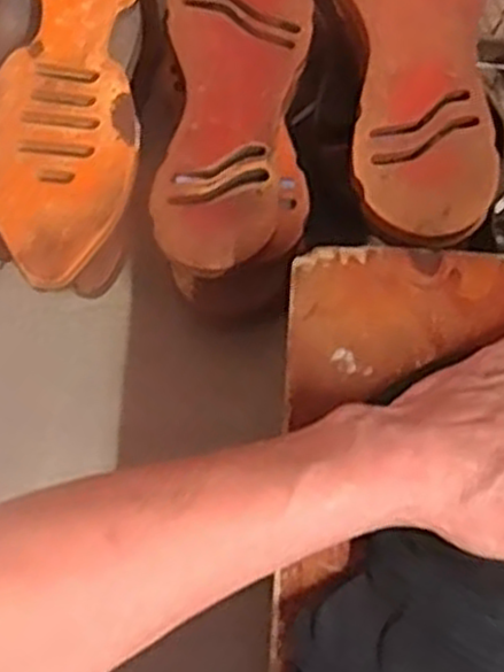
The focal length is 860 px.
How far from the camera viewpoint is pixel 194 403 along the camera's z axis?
639 millimetres

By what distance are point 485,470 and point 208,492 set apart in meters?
0.119

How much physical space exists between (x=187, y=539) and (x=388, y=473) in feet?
0.293

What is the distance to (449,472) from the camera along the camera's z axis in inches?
15.03

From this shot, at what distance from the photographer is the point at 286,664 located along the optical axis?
0.421 m

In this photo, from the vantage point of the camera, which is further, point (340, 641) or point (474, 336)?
point (474, 336)

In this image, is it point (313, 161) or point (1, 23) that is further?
point (313, 161)

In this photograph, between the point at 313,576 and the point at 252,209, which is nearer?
the point at 313,576

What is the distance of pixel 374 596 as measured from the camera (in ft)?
1.375

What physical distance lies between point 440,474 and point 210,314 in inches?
11.19

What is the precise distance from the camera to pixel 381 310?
461mm

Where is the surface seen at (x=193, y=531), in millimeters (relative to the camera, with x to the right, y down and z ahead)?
(-24, 78, 360)

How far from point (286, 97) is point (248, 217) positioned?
8.9cm

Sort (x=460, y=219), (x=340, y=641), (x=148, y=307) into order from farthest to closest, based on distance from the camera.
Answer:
(x=148, y=307)
(x=460, y=219)
(x=340, y=641)

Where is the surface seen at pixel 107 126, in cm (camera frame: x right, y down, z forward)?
(-9.5, -13.6, 54.4)

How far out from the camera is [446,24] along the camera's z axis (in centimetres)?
55.5

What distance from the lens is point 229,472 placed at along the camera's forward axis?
37.4 cm

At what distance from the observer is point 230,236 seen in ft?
1.744

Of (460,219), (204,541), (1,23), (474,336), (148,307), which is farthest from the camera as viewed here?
(148,307)

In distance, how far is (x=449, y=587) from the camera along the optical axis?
1.364ft

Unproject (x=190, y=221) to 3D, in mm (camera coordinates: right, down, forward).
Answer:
(-39, -72, 532)

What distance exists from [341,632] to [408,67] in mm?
340

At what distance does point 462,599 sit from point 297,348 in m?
0.139
